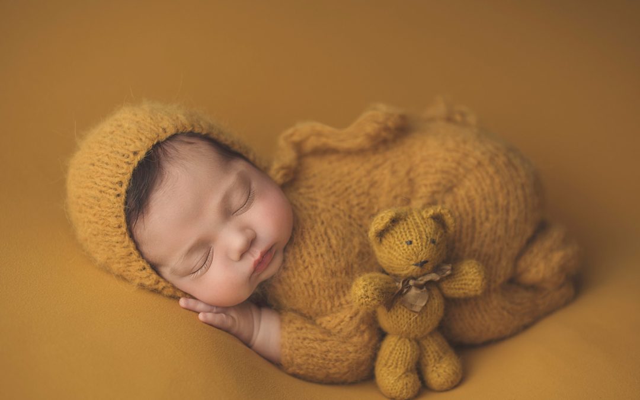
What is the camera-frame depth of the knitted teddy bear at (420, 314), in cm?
52.8
